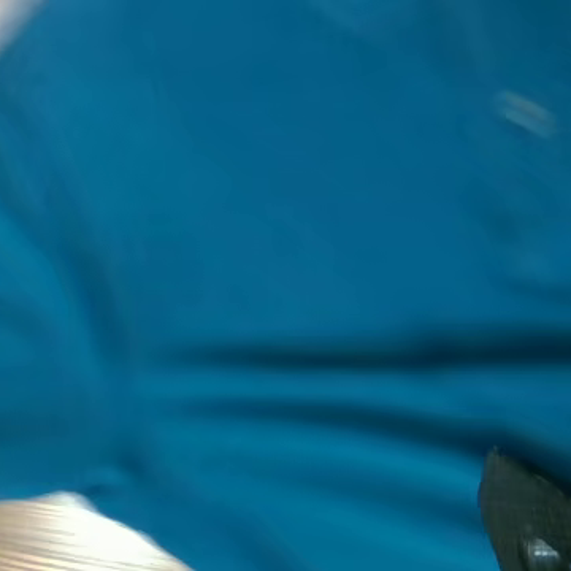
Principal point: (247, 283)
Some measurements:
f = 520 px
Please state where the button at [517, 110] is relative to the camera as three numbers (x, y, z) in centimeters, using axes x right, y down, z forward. 11.2, -7.2, 21.2
